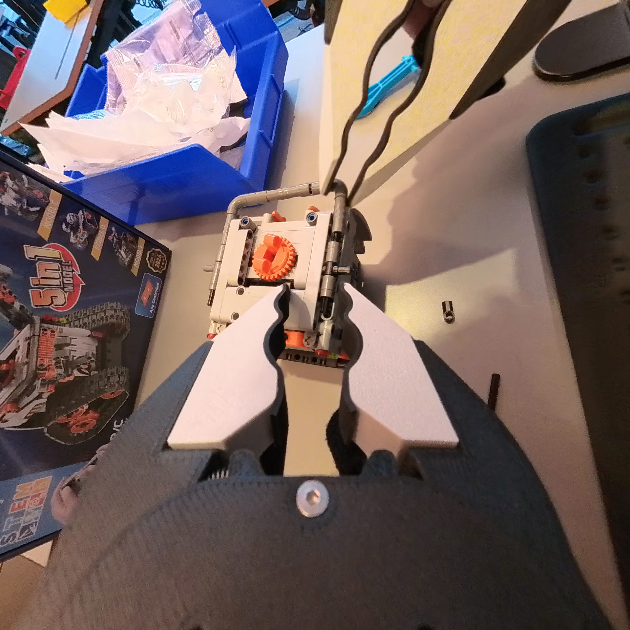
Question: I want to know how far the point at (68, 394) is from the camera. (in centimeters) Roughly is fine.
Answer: It's 26 cm away.

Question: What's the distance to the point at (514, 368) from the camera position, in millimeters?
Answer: Roughly 188 mm from the viewpoint.

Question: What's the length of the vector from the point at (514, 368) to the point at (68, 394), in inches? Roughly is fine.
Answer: Close to 15 in.

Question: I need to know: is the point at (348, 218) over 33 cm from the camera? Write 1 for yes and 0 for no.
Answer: 0

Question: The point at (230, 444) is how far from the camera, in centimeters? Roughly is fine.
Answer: I'd estimate 6 cm.

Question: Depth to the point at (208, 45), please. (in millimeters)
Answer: About 312 mm.

